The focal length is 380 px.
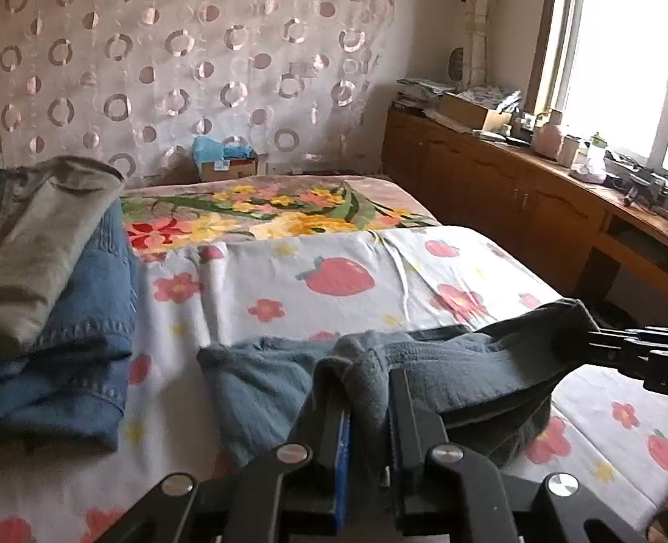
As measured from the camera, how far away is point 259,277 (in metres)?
0.392

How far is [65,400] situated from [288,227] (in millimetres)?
967

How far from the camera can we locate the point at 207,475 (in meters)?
0.200

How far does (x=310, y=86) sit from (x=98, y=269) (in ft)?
6.403

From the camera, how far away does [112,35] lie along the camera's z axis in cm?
132.1

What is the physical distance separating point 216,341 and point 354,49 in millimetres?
2043

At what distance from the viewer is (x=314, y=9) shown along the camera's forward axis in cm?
165.2

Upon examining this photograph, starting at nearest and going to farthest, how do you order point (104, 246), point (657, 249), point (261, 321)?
point (104, 246)
point (261, 321)
point (657, 249)

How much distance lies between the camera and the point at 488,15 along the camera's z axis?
166.0cm

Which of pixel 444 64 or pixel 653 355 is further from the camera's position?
pixel 444 64

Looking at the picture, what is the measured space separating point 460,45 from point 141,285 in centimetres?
236.7

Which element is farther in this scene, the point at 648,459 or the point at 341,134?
the point at 341,134

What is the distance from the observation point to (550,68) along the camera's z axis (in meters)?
1.538

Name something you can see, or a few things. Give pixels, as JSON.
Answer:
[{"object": "grey garment", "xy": [14, 258]}]

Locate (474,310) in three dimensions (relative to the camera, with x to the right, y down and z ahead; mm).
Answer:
(150, 41, 379)

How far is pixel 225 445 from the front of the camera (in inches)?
8.44

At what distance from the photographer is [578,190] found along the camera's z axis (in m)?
1.152

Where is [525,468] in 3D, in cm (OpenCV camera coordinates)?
(13.4, 14.1, 21.4)
